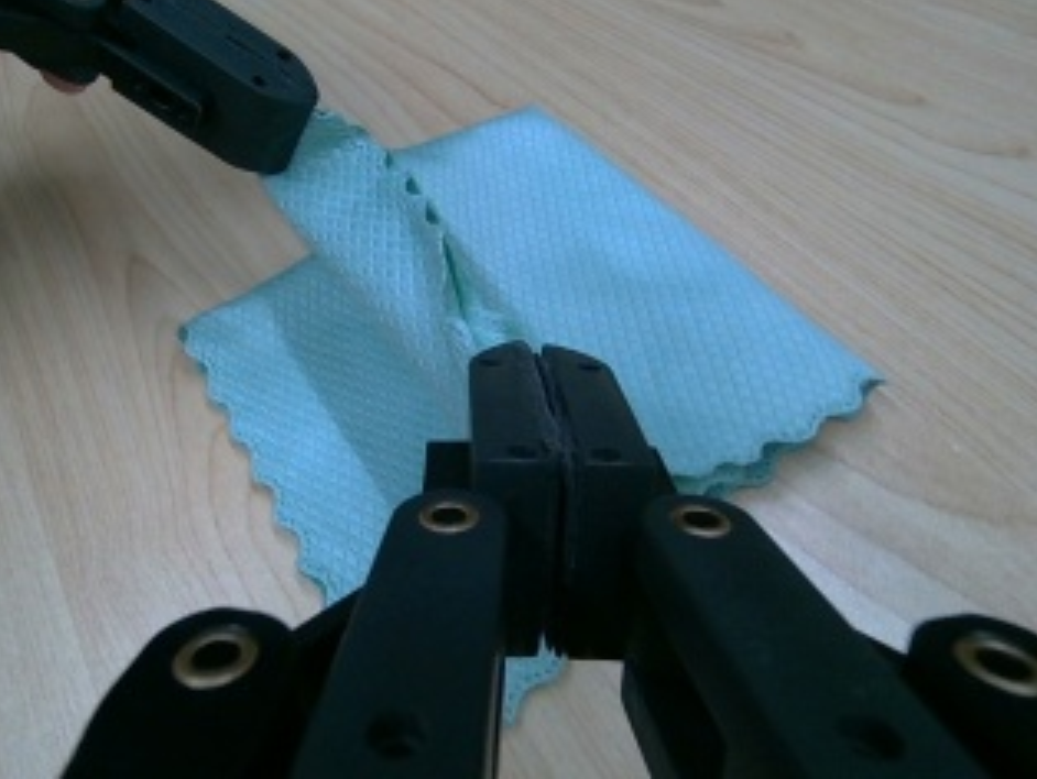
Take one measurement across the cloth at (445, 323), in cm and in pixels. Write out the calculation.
Real size ≈ 13.9 cm
Edge pixels: (209, 389), (721, 247)
Size in pixels = √((721 − 209)² + (389 − 247)²) = 531 px
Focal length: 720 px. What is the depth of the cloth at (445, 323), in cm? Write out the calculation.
Distance from the camera = focal length × real size ÷ size in pixels = 720 × 13.9 ÷ 531 = 18.8 cm
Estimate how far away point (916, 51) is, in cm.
23.4
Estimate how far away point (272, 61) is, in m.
0.154
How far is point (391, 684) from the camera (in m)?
0.049
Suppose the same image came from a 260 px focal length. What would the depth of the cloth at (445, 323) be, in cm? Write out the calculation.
Distance from the camera = focal length × real size ÷ size in pixels = 260 × 13.9 ÷ 531 = 6.8 cm
